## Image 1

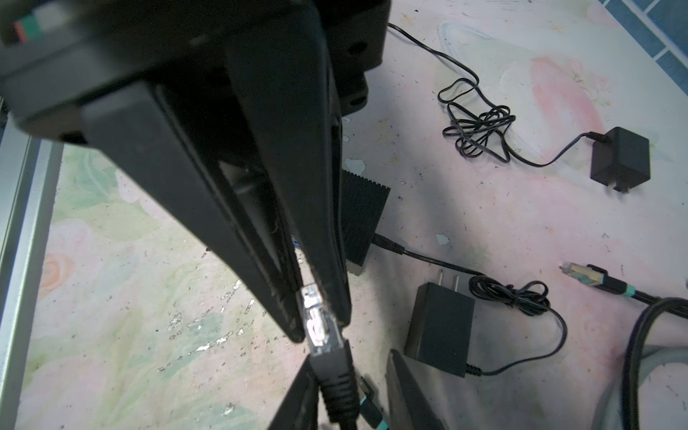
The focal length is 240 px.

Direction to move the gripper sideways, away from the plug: left.
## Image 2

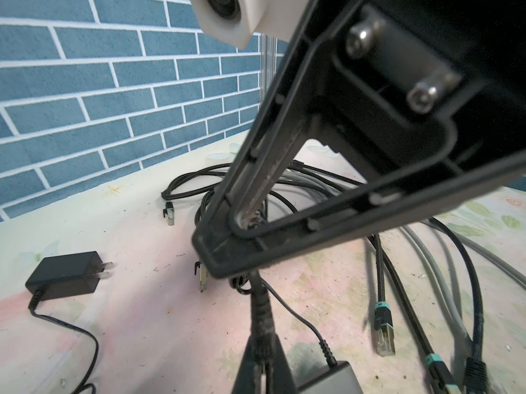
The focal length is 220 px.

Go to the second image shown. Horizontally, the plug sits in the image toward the right.
